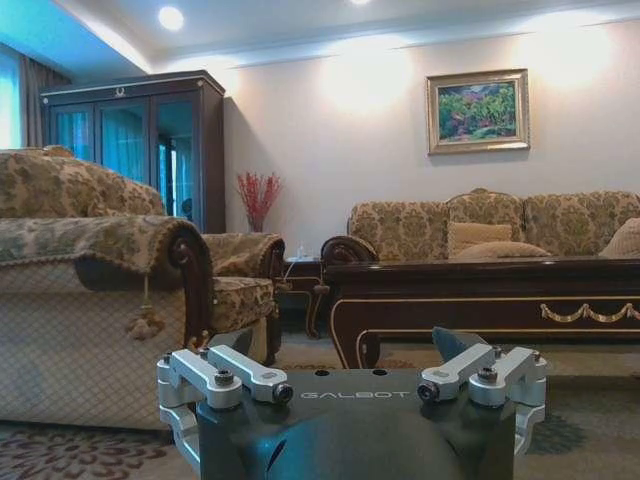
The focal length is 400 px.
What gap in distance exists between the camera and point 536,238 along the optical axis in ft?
9.328

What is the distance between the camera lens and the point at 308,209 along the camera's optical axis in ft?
11.427

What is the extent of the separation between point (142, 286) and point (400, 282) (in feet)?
2.391

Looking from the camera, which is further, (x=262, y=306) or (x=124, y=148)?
(x=124, y=148)

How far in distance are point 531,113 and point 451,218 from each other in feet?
3.754

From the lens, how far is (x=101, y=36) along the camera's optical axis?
3.111 metres

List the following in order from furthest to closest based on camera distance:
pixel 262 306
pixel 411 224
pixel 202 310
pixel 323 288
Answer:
pixel 411 224 → pixel 323 288 → pixel 262 306 → pixel 202 310

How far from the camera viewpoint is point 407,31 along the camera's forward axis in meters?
3.383

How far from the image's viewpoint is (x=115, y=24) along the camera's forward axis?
3.249 metres

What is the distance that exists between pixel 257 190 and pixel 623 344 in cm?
274.5

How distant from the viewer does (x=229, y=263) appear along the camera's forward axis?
1.910m

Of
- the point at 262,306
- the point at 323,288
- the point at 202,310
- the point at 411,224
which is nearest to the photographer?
the point at 202,310

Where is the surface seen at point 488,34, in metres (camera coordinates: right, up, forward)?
(1.374, 1.765, 3.271)

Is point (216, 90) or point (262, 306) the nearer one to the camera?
point (262, 306)

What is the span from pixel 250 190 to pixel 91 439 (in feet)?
7.818

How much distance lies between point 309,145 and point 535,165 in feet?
6.158

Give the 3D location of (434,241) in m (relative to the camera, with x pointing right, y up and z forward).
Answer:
(0.832, 0.036, 2.963)

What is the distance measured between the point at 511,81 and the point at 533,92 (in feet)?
0.651

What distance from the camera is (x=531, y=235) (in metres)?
2.866

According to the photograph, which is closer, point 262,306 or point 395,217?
point 262,306

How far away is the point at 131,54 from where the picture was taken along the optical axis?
3.475 m

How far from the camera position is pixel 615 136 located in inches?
121.48

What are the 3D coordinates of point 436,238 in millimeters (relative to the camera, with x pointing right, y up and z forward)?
(847, 59, 2965)
